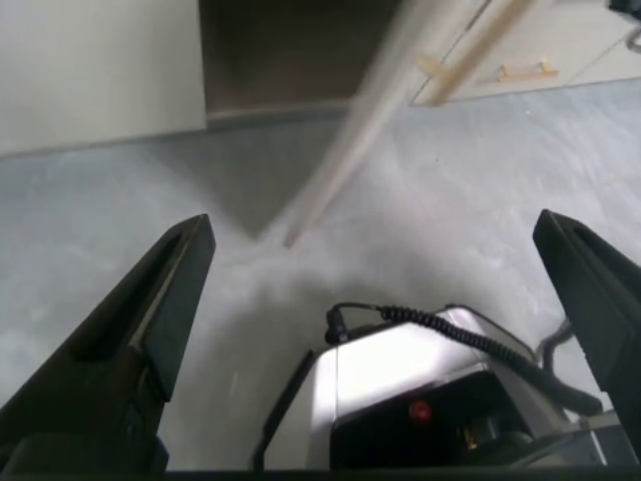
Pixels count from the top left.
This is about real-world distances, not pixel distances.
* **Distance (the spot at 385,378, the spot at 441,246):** 40 cm
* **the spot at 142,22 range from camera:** 48 cm
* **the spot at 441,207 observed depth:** 92 cm
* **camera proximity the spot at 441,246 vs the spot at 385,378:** The spot at 385,378
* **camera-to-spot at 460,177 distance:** 95 cm
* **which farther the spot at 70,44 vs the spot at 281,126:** The spot at 281,126
